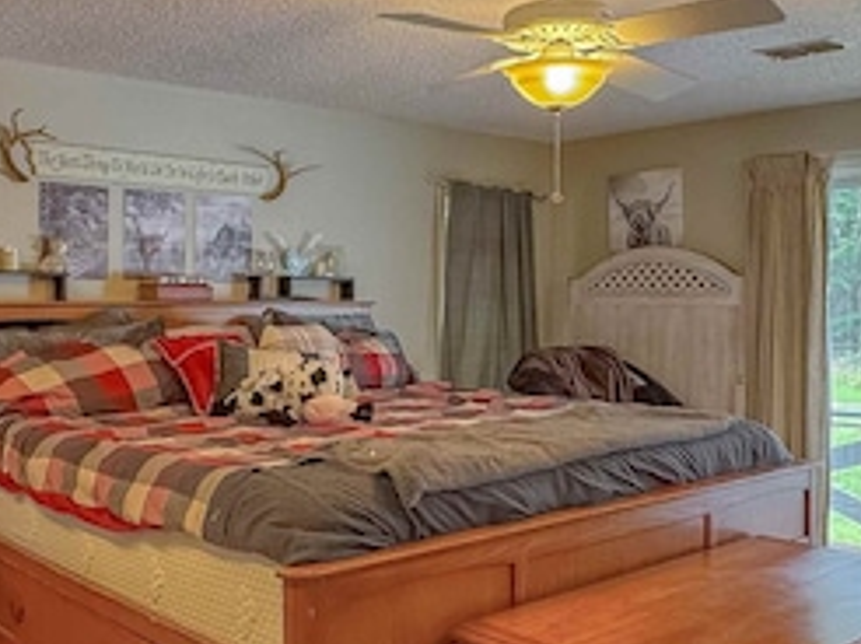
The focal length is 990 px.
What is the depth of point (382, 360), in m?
4.234
